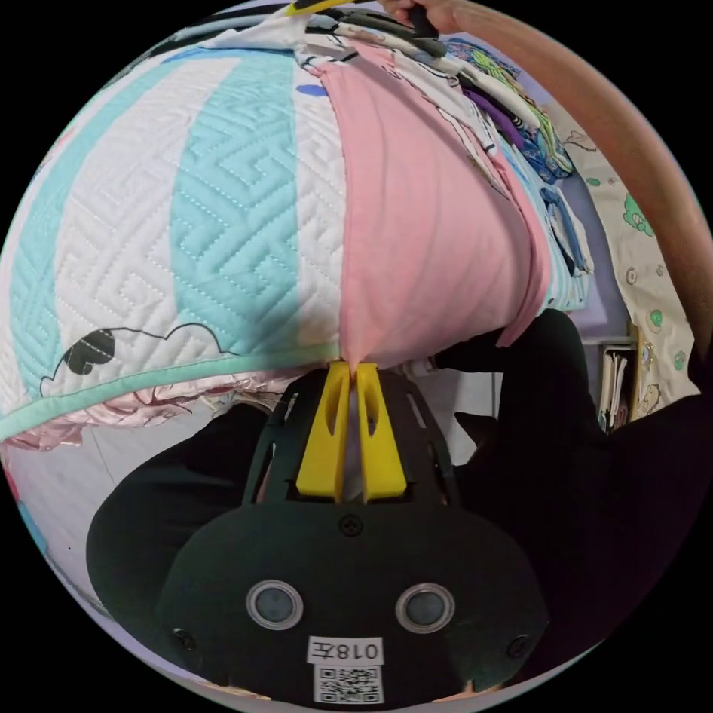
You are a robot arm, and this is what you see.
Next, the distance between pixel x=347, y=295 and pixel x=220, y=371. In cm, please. 9.7
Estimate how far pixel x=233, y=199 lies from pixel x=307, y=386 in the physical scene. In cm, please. 10.8
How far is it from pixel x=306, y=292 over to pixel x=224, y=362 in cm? 6.7
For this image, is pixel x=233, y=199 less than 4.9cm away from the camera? no
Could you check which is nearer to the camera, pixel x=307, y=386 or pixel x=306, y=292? pixel x=307, y=386
